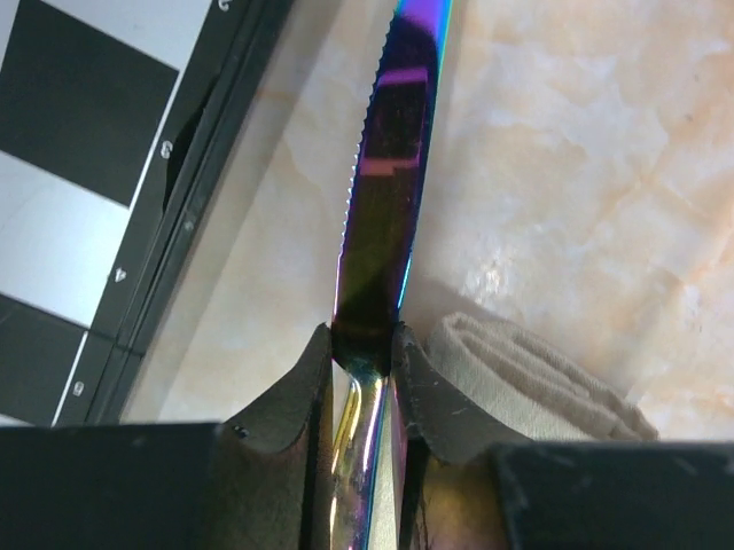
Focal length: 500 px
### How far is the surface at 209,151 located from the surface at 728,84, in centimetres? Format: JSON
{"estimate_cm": 14.3}

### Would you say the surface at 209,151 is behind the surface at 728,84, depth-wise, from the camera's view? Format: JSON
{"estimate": false}

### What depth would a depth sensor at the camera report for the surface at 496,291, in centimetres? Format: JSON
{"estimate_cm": 15.6}

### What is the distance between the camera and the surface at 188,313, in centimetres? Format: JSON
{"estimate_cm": 15.3}

